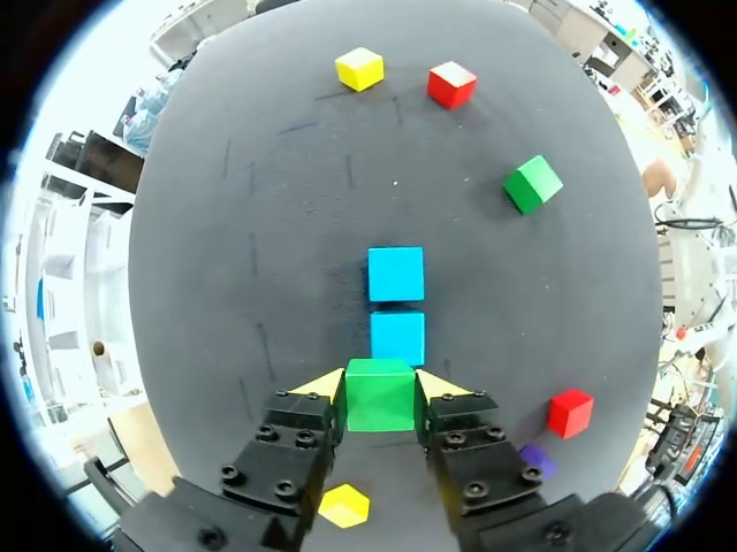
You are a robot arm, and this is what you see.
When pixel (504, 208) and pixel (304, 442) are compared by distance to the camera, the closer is pixel (304, 442).
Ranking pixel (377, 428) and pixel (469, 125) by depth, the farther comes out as pixel (469, 125).
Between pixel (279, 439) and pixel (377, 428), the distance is 5.3 centimeters.
